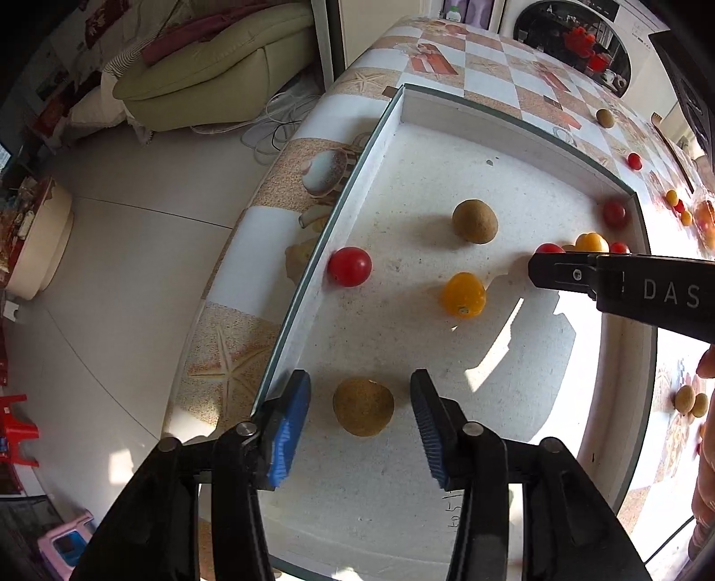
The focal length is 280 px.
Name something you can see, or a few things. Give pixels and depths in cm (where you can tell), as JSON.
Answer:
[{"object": "white tray", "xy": [514, 134], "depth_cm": 15.0}, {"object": "green sofa", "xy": [215, 76]}, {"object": "brown round fruit", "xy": [363, 406], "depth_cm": 11.0}]

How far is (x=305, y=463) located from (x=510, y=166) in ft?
0.760

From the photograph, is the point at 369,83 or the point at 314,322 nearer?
the point at 314,322

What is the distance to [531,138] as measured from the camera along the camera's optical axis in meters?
0.146

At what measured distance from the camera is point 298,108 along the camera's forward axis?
3.144 feet

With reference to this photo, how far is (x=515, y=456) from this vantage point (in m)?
0.065

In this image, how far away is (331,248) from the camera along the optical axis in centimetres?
13.0

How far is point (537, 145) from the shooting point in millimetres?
148

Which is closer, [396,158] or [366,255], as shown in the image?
[366,255]

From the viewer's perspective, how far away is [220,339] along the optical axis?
0.138 metres

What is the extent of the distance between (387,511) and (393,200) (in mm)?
173

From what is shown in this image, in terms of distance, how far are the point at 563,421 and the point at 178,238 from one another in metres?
1.098

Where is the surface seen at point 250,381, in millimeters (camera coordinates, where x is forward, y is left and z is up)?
(131, 57, -39)

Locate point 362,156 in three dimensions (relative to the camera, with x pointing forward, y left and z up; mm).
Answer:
(127, -1, 76)

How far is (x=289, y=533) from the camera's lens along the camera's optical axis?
0.344ft

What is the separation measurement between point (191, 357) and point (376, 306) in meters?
0.110

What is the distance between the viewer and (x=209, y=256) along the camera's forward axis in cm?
79.6
